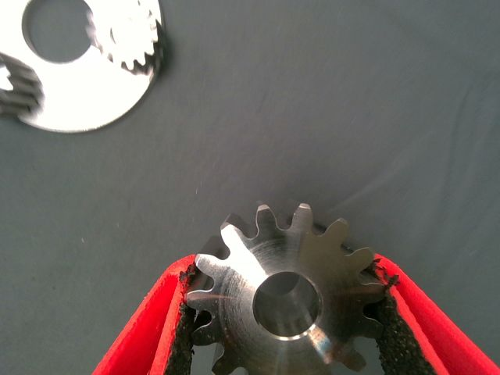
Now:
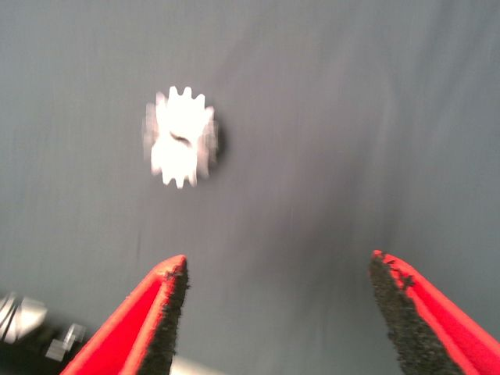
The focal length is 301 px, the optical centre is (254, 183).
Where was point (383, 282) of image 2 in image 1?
on the gripper
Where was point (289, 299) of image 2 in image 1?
out of view
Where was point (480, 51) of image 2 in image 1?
[467, 264]
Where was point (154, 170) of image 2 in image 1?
hidden
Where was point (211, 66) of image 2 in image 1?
hidden
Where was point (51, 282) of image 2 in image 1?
out of view
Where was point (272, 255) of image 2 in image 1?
out of view
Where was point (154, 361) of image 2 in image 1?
on the gripper
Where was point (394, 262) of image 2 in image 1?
on the gripper
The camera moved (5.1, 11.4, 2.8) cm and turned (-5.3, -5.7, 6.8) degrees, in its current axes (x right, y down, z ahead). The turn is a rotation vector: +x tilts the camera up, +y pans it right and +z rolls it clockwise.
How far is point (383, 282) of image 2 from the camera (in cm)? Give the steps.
Match in image 1: it moves with the camera, so can't triangulate
Depth ≈ 8.4 cm
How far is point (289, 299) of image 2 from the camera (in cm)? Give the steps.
Match in image 1: out of view, so can't triangulate
Depth ≈ 24.7 cm
